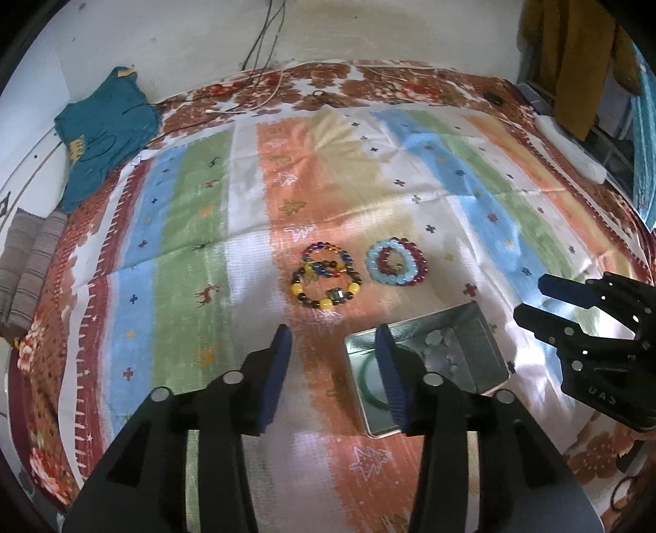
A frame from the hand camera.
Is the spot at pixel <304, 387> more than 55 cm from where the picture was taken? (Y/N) N.
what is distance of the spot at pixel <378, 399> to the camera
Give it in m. 0.229 m.
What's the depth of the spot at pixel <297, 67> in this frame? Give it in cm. 70.3 cm.
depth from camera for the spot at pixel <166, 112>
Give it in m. 0.607 m.
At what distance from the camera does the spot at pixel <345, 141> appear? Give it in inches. 19.4 in.
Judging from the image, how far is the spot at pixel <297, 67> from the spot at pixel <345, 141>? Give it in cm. 54.3 cm.
